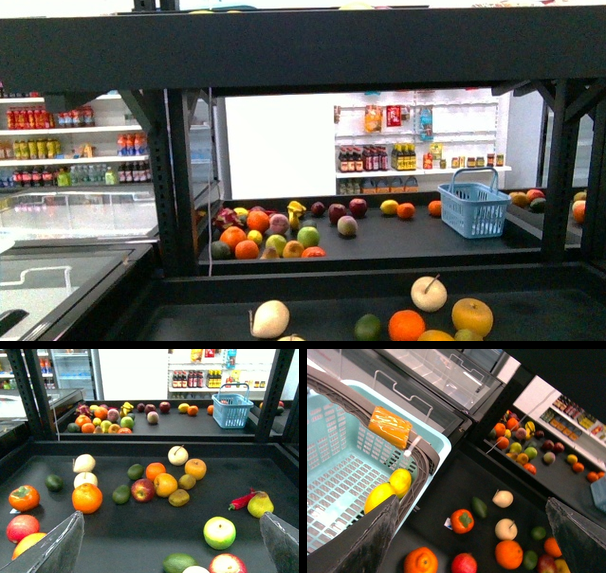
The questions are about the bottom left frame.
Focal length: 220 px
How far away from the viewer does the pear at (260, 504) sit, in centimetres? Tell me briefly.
Maybe 65.8 centimetres.
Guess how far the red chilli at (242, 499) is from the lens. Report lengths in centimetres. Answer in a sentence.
I'd say 72.5 centimetres.
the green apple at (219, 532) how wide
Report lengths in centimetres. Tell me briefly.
8.2 centimetres, roughly.
